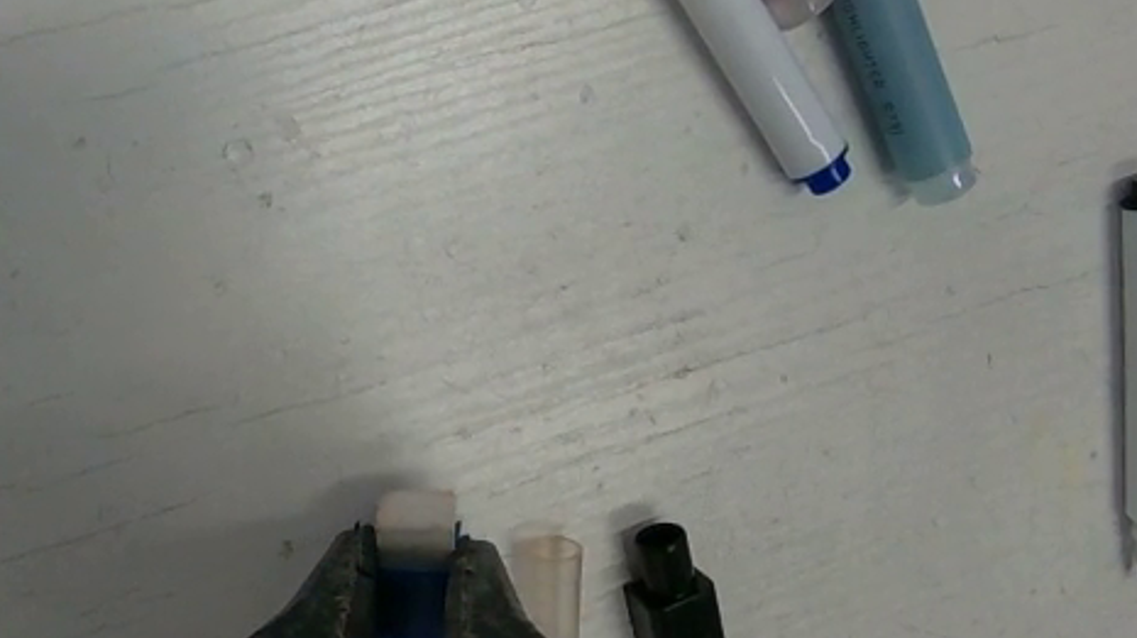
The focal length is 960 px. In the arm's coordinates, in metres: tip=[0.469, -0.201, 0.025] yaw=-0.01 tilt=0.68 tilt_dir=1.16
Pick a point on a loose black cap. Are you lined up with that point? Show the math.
Loose black cap: pixel (676, 617)
Spot straight below the gripper: (408, 540)
Error right in the image ~ 0.044 m
Error up in the image ~ -0.015 m
Image right, in the arm's axes = (cos(yaw), sin(yaw)) = (cos(-0.01), sin(-0.01)) = (1.000, -0.010)
Image up, in the arm's axes = (-sin(yaw), cos(yaw)) = (0.010, 1.000)
Move = error right * image right + error up * image up = 0.044 * (1.000, -0.010) + (-0.015) * (0.010, 1.000) = (0.044, -0.015) m
Target = tip + move = (0.469, -0.201) + (0.044, -0.015) = (0.513, -0.216) m
Length of the move = sqrt(0.044**2 + (-0.015)**2) = 0.046 m
Lined up (within 0.02 m)? 0.046 >= 0.02, so no
